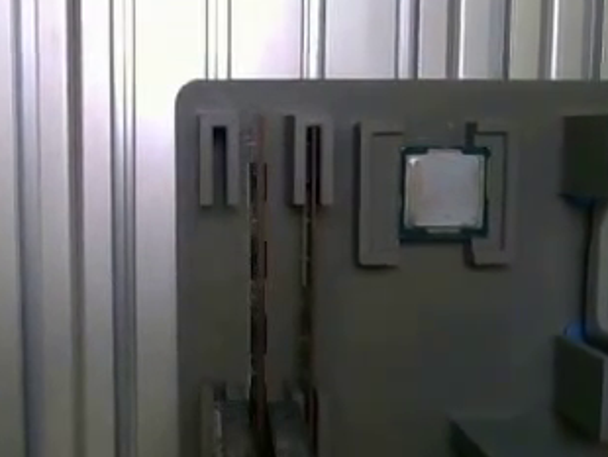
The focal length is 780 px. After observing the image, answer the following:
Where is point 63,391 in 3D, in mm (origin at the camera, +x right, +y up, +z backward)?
(-102, -69, -320)

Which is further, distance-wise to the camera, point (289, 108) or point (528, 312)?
point (528, 312)

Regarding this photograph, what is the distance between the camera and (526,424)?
13.47 inches

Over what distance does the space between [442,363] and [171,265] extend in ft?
0.397

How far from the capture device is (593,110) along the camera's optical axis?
13.23 inches

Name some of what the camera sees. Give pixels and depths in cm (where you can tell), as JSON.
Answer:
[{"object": "grey fixture", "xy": [436, 387], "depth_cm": 33.7}, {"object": "ram", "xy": [257, 269]}, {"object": "square processor chip", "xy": [440, 189], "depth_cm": 31.7}]

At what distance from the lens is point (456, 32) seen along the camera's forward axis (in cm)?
33.3

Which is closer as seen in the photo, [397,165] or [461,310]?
[397,165]

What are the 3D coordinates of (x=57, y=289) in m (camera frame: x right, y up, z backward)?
(-0.103, -0.026, -0.316)

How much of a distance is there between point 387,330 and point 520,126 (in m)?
0.100

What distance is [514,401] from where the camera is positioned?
34.4 cm

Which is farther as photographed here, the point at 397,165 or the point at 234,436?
the point at 397,165

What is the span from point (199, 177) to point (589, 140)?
15.3 centimetres

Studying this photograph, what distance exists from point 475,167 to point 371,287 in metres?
0.063

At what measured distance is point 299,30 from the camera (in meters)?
0.320

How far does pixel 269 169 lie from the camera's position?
31.2 centimetres

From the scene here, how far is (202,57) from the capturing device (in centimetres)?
31.4

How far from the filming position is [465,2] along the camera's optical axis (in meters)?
0.330
